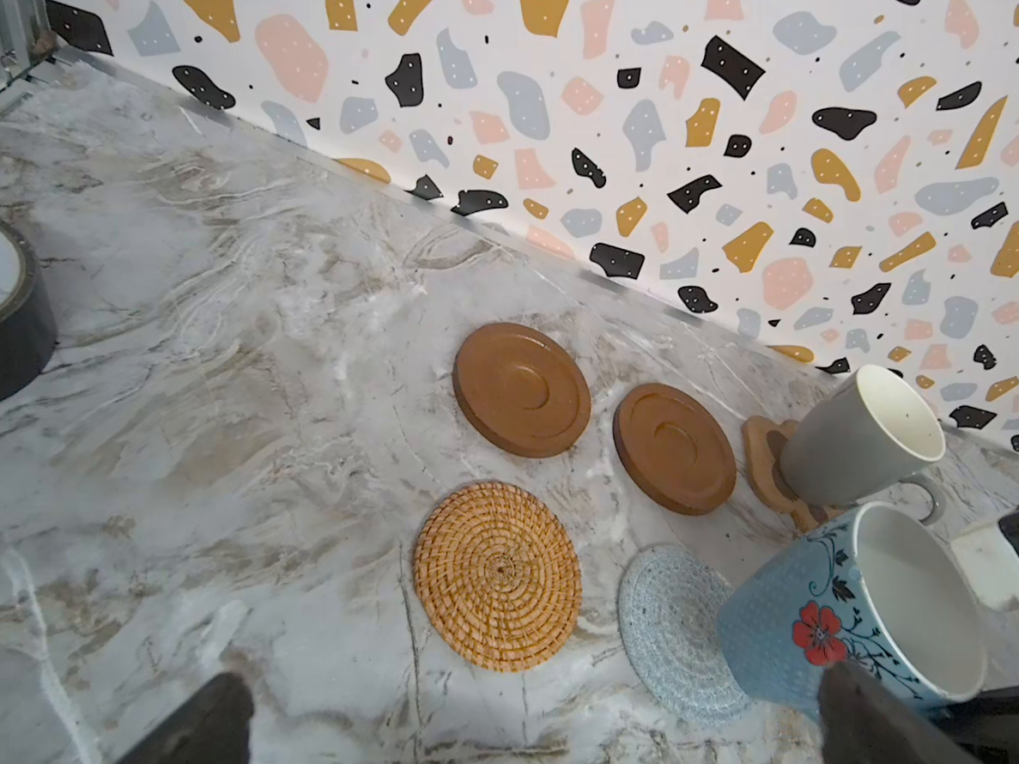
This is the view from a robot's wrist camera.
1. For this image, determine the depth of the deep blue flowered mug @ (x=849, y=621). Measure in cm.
Around 24.9 centimeters.
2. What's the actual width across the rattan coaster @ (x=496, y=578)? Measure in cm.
Approximately 10.3 centimeters.
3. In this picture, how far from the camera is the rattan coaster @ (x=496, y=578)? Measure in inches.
Depth: 13.7 inches.
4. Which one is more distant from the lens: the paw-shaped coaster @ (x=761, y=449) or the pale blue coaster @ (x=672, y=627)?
The paw-shaped coaster, by depth.
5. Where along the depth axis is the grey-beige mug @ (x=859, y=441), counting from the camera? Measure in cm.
It's roughly 43.0 centimeters from the lens.
